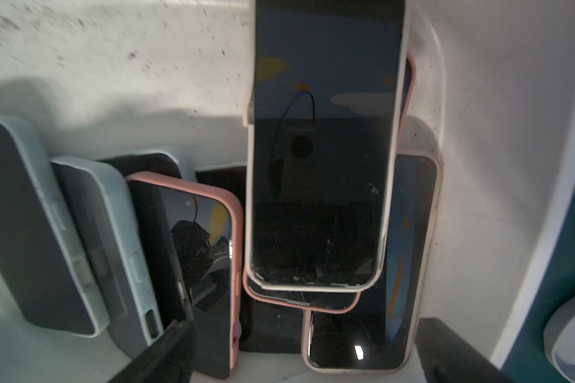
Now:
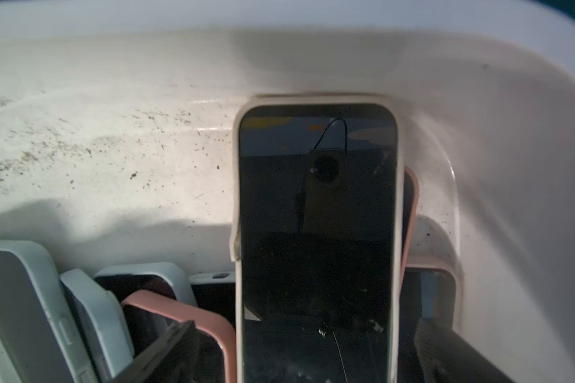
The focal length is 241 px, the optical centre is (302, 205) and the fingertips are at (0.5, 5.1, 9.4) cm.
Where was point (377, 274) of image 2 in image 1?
[377, 142]
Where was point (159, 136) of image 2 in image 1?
[161, 12]
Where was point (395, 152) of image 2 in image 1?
[401, 25]
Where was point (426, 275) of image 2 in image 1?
[413, 162]
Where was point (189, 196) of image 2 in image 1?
[191, 83]
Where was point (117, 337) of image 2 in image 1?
[124, 207]
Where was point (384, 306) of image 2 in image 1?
[382, 170]
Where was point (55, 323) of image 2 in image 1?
[49, 204]
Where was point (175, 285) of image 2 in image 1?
[182, 165]
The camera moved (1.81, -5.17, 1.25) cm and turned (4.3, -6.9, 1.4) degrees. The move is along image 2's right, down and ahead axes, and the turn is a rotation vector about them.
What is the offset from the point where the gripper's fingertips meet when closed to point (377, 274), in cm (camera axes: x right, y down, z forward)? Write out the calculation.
In image 1: (377, 142)
Lens distortion: small, but non-square pixels can throw off triangulation
Estimated depth ≈ 10.8 cm
Right of the camera ≈ 3.4 cm
Down from the camera ≈ 2.9 cm
Offset = (right, down, depth) - fingertips = (3.4, 2.9, 10.8) - (0.5, 5.1, 9.4) = (2.9, -2.2, 1.4) cm
Is that point where the fingertips would close? no
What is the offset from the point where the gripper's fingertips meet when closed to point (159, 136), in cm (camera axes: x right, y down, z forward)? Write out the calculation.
In image 1: (161, 12)
Lens distortion: small
Without the rotation = (161, 12) rotated by (-4.3, 6.9, -1.4) degrees = (200, 53)
Disparity in y = 53 - 136 = -83 px
Pixels from centre = 53 - 205 = -152 px
Depth = (focal length * move down - pixels from centre * move ahead) / disparity = (241 * (-5.17) - (-152) * 1.25) / (-83) = (-1245.97 - (-190)) / (-83) = -1055.97 / (-83) = 12.7 cm
Right of the camera ≈ -7.5 cm
Down from the camera ≈ -3.4 cm
Offset = (right, down, depth) - fingertips = (-7.5, -3.4, 12.7) - (0.5, 5.1, 9.4) = (-8.0, -8.5, 3.3) cm
Is that point where the fingertips would close? no
